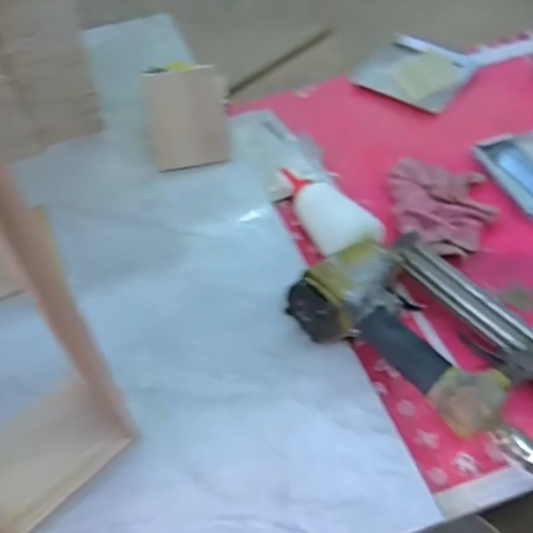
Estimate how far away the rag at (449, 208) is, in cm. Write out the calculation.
Opposite edges: (392, 210), (499, 211)
Real size ≈ 12.0 cm
Size in pixels = √((499 − 392)² + (211 − 210)²) = 107 px
Focal length ≈ 550 px
Depth = focal length × real size / size in pixels = 550 × 12.0 / 107 = 61.7 cm
